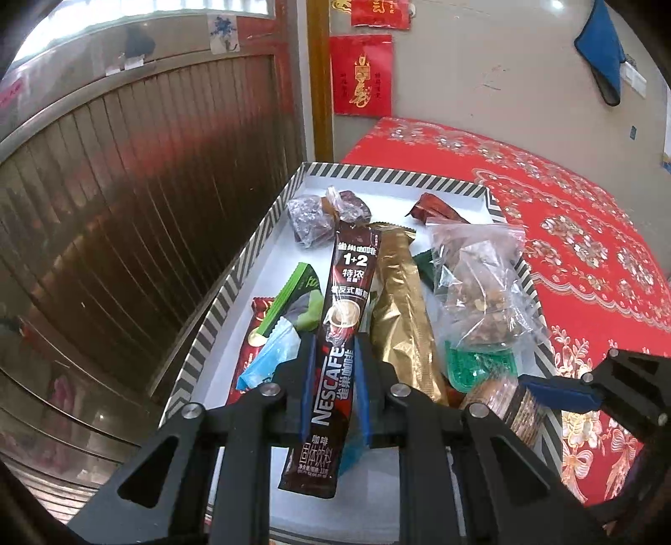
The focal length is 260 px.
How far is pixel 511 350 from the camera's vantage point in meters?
0.135

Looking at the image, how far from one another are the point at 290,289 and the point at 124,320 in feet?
0.983

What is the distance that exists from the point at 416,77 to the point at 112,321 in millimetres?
847

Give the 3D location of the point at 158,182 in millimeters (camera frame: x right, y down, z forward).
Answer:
(-249, -135, 290)

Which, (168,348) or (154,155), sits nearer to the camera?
(154,155)

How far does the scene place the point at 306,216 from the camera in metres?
0.215

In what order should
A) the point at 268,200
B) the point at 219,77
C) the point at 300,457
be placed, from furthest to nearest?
the point at 268,200 > the point at 219,77 > the point at 300,457

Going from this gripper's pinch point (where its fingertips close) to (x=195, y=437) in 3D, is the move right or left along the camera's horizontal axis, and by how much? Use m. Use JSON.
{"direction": "left", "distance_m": 0.038}

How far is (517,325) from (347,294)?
10.9cm

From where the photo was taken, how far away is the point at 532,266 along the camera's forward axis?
0.219 m

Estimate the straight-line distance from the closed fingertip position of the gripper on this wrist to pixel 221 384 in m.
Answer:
0.084

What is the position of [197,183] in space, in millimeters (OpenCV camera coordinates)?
(-223, -155, 366)

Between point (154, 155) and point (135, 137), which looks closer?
point (135, 137)

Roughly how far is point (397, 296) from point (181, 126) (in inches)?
15.11

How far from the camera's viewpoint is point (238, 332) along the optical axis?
0.579 feet

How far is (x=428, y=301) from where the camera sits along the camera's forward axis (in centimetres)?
19.0

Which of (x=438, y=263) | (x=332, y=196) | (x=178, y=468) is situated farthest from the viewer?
(x=332, y=196)

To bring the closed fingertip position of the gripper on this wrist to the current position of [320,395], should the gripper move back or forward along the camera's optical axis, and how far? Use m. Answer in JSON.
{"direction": "back", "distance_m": 0.024}

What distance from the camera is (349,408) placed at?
0.106 metres

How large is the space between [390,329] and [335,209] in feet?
0.404

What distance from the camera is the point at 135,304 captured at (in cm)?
29.4

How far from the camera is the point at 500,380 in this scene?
10.1 centimetres

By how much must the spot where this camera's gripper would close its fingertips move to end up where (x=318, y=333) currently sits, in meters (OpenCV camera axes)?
(-0.006, -0.008, -0.010)

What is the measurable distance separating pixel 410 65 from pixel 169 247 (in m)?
0.721

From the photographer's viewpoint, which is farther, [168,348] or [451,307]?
[168,348]

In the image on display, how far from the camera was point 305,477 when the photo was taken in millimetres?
87

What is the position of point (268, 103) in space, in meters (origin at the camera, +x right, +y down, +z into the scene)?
(-0.142, -0.386, 0.467)
